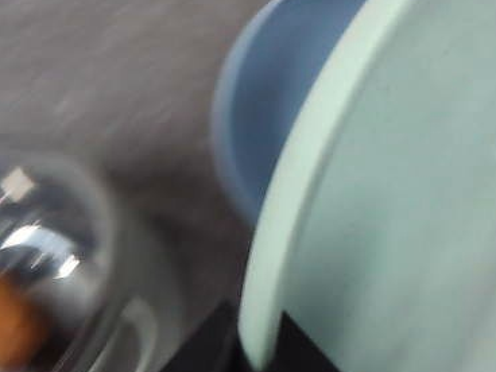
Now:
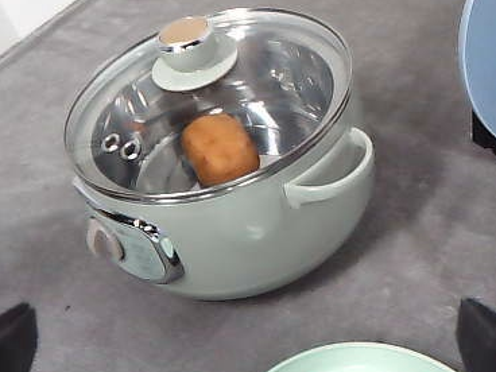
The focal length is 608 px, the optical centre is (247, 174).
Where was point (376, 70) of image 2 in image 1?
[171, 136]
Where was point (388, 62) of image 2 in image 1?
[182, 123]
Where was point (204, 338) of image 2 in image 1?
out of view
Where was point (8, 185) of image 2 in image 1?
out of view
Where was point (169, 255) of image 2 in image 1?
out of view
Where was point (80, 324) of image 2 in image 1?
out of view
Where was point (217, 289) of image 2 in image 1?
out of view
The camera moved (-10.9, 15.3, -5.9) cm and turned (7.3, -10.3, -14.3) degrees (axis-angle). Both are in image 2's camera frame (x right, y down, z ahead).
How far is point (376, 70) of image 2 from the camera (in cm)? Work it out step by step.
In image 1: (171, 136)
Lens distortion: small
Without the rotation = (171, 136) rotated by (-7.3, 10.3, 14.3) degrees = (282, 209)
Disparity in y = 209 - 70 = 139 px
Pixels from centre = 209 - 174 = 35 px
Depth = (focal length · move down - pixels from centre · move ahead) / disparity = (608 · 15.3 - 35 · (-5.9)) / 139 = (9302.4 - (-206.5)) / 139 = 9508.9 / 139 = 68.4 cm
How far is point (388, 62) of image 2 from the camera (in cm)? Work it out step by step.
In image 1: (182, 123)
Lens distortion: small
Without the rotation = (182, 123) rotated by (-7.3, 10.3, 14.3) degrees = (296, 199)
Disparity in y = 199 - 62 = 137 px
Pixels from centre = 199 - 174 = 25 px
Depth = (focal length · move down - pixels from centre · move ahead) / disparity = (608 · 15.3 - 25 · (-5.9)) / 137 = (9302.4 - (-147.5)) / 137 = 9449.9 / 137 = 69.0 cm
